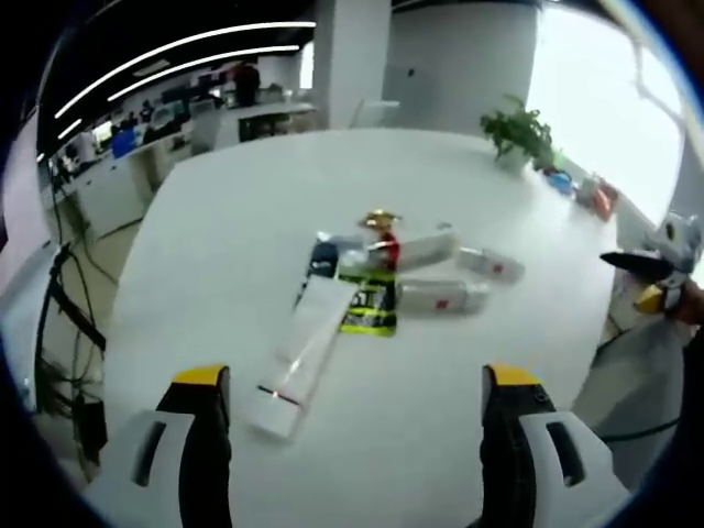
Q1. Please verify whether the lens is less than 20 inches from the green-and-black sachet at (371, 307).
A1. yes

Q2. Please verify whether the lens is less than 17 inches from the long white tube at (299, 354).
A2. yes

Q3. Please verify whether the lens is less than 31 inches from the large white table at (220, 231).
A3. yes

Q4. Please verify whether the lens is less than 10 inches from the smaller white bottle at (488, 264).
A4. no

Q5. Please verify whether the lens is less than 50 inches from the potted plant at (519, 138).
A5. yes

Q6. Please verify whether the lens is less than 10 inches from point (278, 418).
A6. yes

